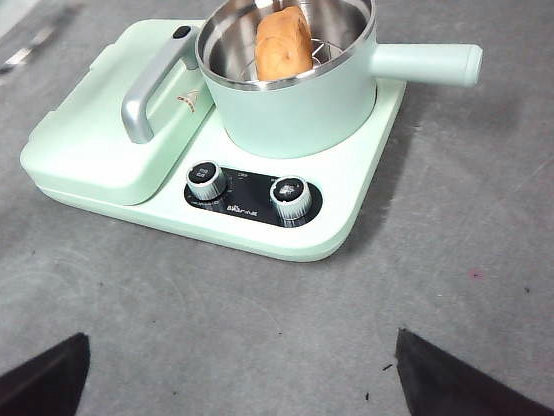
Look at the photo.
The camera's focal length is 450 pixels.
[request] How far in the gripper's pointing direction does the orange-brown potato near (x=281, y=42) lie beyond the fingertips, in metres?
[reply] roughly 0.312 metres
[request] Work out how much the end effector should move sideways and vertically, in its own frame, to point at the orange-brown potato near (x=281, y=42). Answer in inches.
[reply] right 1.3 inches, up 3.5 inches
